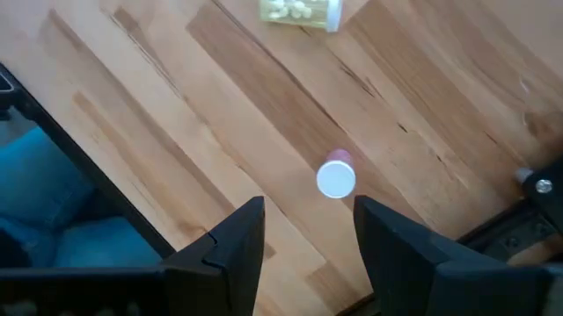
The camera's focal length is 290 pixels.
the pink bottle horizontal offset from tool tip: 2.3 centimeters to the right
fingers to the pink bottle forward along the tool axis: 8.6 centimeters
